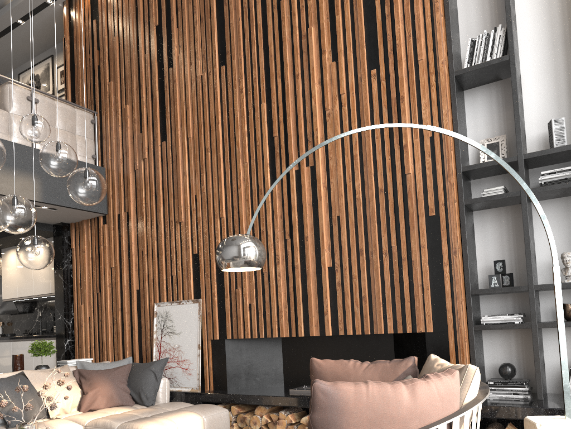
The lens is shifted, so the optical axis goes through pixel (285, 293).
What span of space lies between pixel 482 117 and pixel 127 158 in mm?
4063

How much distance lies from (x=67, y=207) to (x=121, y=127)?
1236 mm

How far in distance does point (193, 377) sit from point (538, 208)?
3.73 m

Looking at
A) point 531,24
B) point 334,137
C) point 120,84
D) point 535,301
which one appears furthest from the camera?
point 120,84

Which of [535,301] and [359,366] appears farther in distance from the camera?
[535,301]

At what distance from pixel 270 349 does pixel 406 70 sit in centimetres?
300

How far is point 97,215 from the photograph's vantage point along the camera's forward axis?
20.6ft

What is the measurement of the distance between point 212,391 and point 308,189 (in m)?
2.32

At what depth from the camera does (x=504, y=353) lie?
13.6 ft

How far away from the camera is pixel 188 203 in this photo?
5482 mm

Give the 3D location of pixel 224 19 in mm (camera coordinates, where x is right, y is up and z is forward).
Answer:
(-651, 2950, 5248)

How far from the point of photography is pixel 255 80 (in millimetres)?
5012

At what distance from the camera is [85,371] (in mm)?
5043

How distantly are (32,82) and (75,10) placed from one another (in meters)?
1.94

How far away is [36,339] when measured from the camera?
6856mm

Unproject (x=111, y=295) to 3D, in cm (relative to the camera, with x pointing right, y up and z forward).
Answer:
(-221, -2, 618)

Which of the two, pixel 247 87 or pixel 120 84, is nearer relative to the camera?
pixel 247 87

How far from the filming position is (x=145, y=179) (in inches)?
232

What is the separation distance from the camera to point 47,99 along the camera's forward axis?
5777 mm

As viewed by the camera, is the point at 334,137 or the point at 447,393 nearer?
the point at 447,393

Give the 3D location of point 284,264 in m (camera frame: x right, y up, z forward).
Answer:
(-0.01, 0.29, 4.79)

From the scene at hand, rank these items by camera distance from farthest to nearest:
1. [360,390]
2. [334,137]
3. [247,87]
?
1. [247,87]
2. [334,137]
3. [360,390]

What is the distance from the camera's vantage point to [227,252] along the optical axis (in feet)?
9.61
